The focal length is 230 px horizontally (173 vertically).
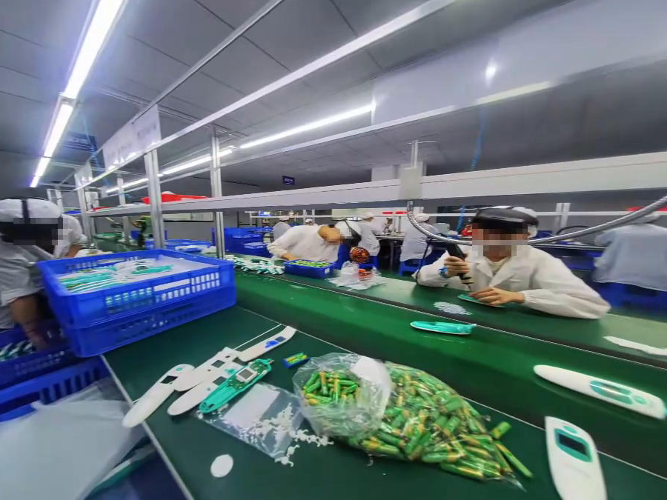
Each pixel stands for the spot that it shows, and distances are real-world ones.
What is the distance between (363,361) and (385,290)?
2.367 feet

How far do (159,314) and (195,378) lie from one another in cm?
27.2

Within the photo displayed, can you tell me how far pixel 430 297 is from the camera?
44.71 inches

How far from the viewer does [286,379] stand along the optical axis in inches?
17.56

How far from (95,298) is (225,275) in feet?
1.037

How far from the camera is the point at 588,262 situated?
387.9 centimetres

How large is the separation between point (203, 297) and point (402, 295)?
0.829 metres

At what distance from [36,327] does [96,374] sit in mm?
856

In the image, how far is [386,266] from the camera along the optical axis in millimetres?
4743

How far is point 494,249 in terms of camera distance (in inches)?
39.75

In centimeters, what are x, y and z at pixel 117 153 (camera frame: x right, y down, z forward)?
(-121.3, -71.8, 107.6)

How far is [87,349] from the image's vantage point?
1.408ft

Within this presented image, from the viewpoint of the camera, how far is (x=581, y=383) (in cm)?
49.5

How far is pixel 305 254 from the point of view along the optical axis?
1704mm

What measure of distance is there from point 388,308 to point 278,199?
0.922 meters

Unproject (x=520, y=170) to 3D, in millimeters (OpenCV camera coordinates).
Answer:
(291, -169, 406)

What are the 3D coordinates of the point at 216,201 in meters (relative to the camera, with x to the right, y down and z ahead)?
(-0.580, -0.316, 1.038)

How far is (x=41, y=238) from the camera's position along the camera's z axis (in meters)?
0.796
